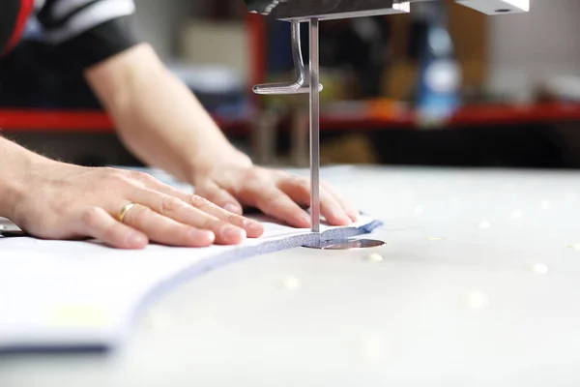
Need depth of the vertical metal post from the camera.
roughly 81.2 cm

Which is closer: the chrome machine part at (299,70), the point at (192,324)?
the point at (192,324)

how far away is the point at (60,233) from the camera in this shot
roughly 74.8 cm

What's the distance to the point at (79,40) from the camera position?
roughly 117.8 cm

